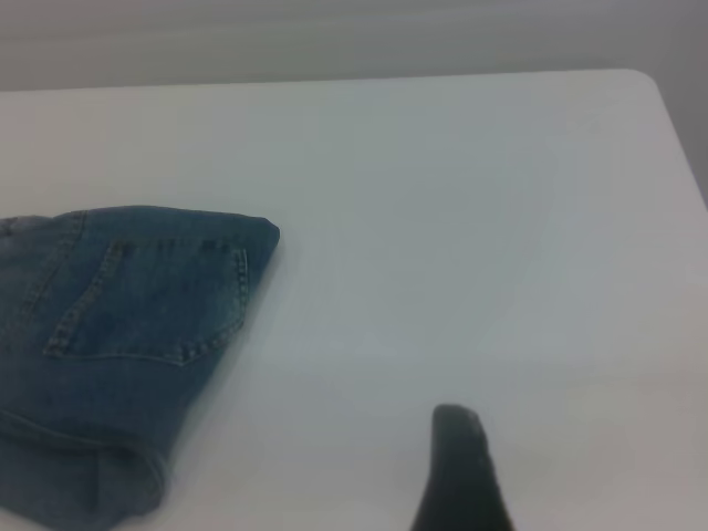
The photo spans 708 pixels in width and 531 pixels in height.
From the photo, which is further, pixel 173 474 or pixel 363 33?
pixel 363 33

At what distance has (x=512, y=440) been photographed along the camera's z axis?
0.427 metres

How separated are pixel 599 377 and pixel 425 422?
0.120m

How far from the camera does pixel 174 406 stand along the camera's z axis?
45.9 centimetres

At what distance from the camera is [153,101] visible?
70.1cm

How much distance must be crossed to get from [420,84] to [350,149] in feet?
0.365

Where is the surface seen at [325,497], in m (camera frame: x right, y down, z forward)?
(-0.014, 0.139, 0.414)

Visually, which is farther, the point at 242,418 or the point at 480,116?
the point at 480,116

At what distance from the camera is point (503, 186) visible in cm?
56.7

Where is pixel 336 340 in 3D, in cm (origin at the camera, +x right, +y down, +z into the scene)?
(-0.8, 5.0, 48.6)

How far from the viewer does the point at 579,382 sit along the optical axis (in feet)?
1.472

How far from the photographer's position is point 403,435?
435 mm

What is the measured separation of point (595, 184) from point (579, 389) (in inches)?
7.70

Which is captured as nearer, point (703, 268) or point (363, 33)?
point (703, 268)

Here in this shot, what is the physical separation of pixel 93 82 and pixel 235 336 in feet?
1.550

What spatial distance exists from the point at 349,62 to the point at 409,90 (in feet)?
0.417

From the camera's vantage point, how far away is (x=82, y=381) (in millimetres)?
476

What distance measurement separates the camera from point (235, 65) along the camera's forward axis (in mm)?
778

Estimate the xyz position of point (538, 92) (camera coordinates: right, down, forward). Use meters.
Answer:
(0.179, -0.169, 0.640)

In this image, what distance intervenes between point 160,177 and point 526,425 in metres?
0.387

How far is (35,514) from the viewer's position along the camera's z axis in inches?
16.51
